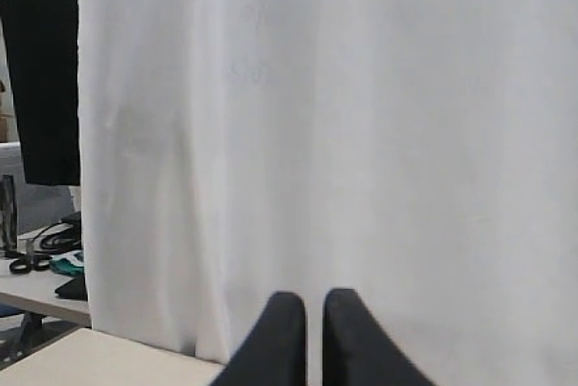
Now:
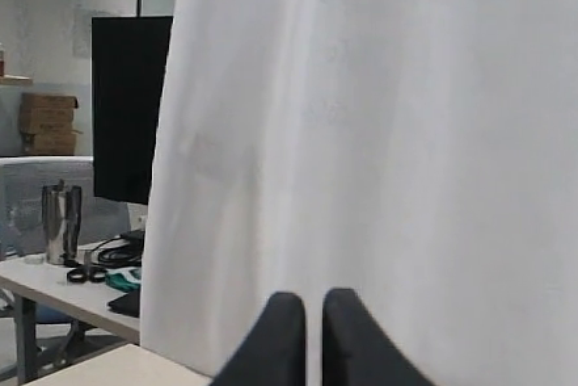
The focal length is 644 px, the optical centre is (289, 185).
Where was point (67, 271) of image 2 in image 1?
[9, 262]
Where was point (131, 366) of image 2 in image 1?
[88, 351]
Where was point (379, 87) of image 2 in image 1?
[298, 42]
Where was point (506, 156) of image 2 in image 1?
[428, 99]
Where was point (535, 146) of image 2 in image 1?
[454, 86]
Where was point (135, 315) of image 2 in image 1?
[84, 299]
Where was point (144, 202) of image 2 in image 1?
[78, 184]
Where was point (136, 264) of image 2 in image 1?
[80, 247]
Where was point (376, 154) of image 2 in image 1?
[303, 110]
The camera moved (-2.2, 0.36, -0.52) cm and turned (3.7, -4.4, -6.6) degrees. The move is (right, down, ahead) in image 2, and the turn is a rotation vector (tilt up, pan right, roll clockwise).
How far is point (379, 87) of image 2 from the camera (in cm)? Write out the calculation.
Same point in image 1: (298, 42)
Lens distortion: small
Without the rotation = (298, 42) rotated by (-3.7, 4.4, 6.6) degrees = (361, 89)
Disparity in x = 361 − 379 = -18 px
Pixels from centre = 361 − 289 = 72 px
Depth = (focal length × move right − pixels from centre × move ahead) / disparity = (644 × (-2.2) − 72 × (-0.52)) / (-18) = (-1416.8 − (-37.44)) / (-18) = -1379.36 / (-18) = 76.6 cm
